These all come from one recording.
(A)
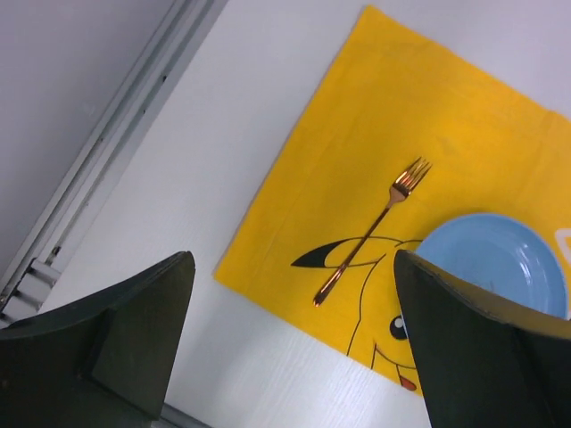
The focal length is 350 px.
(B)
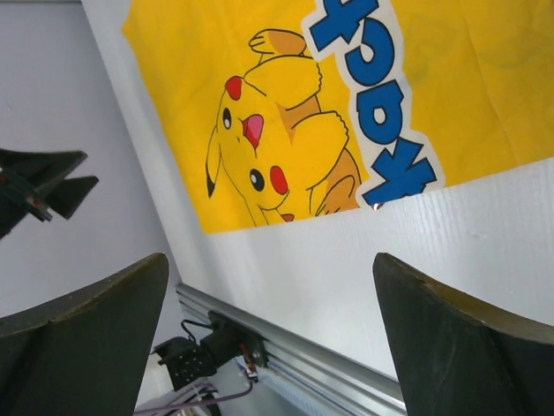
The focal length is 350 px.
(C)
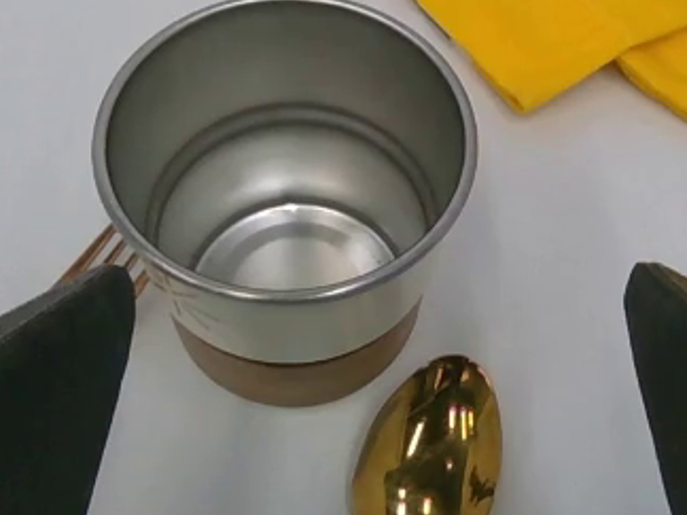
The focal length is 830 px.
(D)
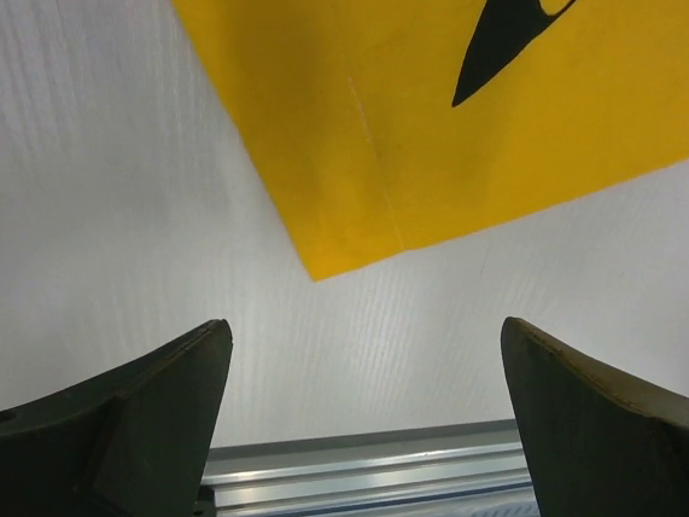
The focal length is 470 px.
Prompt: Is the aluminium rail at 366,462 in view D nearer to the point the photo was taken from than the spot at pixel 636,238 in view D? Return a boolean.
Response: False

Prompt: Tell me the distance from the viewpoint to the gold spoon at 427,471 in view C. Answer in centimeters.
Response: 19.1

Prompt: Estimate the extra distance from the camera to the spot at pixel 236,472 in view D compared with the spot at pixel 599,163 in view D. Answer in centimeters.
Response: 9.9

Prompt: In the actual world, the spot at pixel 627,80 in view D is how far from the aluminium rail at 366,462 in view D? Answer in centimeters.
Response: 26.0

